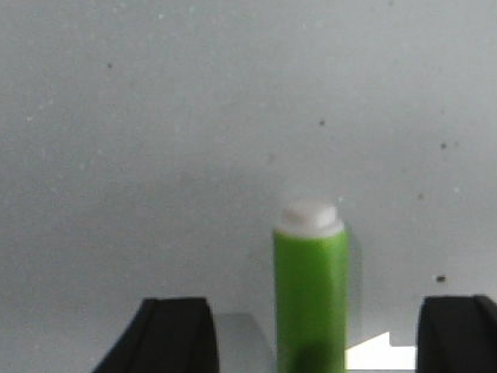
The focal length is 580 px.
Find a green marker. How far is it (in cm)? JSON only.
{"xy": [310, 237], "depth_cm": 12.4}
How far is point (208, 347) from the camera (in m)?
0.107
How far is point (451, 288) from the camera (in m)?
0.136
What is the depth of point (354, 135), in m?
0.129
